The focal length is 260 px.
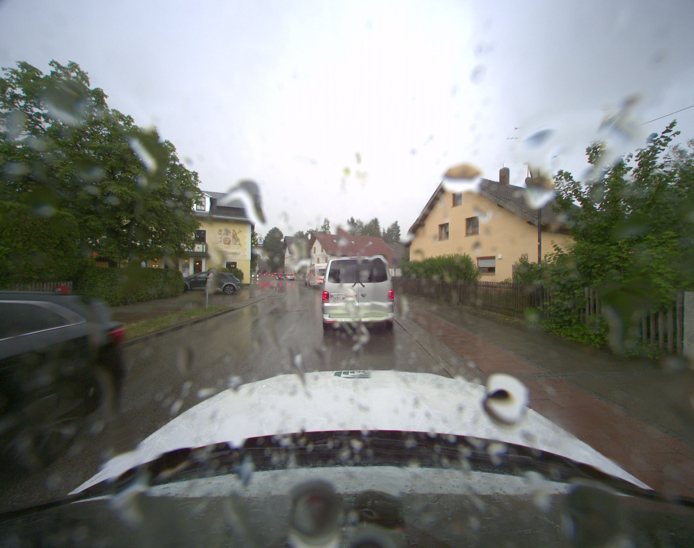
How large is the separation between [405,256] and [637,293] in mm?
38461

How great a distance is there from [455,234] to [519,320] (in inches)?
485

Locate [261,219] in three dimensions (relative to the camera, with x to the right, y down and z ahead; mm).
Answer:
(-9257, -5348, 26660)

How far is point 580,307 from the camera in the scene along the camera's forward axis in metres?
5.66

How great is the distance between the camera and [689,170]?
195 inches

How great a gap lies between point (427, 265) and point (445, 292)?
2402 millimetres

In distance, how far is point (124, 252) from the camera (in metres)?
12.1

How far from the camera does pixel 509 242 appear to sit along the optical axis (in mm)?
14798

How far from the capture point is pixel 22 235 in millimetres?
7262

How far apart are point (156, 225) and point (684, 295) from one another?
15.1m

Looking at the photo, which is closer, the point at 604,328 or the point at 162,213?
the point at 604,328

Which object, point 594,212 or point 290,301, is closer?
point 594,212

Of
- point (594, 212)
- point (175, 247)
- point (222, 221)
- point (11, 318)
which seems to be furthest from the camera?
point (222, 221)

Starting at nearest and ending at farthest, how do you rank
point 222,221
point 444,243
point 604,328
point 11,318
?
point 11,318 < point 604,328 < point 444,243 < point 222,221

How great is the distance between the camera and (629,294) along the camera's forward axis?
4478mm

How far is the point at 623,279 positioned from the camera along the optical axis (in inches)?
172

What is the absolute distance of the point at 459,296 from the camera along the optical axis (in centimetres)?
1082

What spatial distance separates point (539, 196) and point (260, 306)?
11652mm

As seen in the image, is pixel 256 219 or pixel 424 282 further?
pixel 256 219

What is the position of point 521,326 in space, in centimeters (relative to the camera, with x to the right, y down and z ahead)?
(436, 136, 666)

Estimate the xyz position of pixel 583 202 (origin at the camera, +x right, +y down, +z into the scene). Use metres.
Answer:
(4.82, -1.43, 5.42)

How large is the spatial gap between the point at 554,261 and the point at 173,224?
1433 centimetres

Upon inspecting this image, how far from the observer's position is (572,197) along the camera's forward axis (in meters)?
5.73
